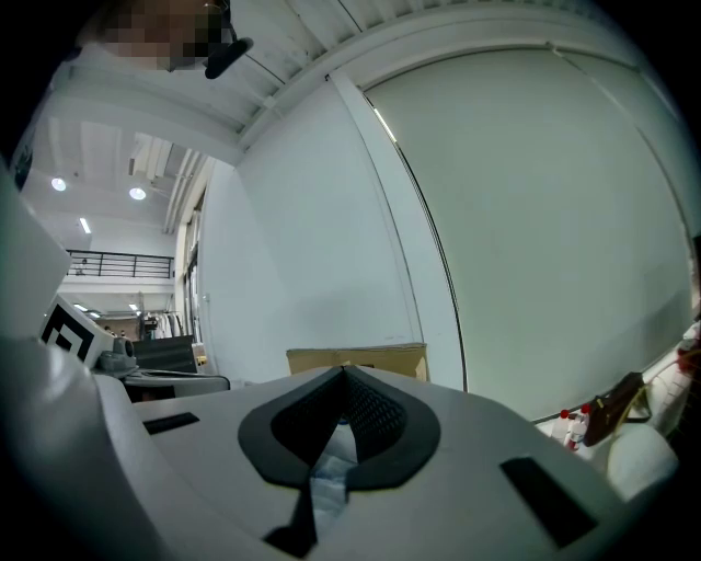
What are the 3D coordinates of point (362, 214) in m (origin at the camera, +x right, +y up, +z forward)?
(0.045, 0.249, 0.581)

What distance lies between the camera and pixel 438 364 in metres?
0.40

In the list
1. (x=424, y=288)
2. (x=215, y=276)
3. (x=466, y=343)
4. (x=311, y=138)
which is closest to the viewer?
(x=424, y=288)

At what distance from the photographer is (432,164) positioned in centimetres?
59.3

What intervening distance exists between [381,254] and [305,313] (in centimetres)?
40.7

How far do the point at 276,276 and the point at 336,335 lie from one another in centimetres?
44.6

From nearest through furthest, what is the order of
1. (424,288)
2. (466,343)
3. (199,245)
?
(424,288), (466,343), (199,245)

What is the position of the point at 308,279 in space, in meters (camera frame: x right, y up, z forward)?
(-0.176, 0.008, 0.691)

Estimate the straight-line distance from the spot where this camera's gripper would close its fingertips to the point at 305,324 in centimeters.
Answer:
62.7

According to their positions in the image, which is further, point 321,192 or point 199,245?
point 199,245

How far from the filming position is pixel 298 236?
0.74m

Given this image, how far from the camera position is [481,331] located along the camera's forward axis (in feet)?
1.62

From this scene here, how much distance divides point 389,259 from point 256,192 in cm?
105.3

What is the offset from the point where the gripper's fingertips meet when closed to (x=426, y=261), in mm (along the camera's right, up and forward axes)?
(223, 111, 330)

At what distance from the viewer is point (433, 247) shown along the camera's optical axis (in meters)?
0.43

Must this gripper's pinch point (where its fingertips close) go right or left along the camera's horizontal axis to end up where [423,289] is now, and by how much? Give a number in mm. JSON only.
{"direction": "right", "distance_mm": 212}

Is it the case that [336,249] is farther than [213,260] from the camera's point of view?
No

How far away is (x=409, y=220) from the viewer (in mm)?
466

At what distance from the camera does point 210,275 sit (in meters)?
1.39

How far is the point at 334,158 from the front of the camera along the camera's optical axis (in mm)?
662

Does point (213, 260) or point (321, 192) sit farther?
point (213, 260)

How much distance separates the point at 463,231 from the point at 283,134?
1307 mm

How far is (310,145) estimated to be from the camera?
749mm

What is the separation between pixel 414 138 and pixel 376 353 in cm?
96.1

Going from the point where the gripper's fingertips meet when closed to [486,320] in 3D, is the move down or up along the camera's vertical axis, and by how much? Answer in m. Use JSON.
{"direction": "down", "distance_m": 0.086}

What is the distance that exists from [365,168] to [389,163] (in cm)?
11.9

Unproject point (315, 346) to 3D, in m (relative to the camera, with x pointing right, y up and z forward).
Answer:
(-0.139, -0.269, 0.652)
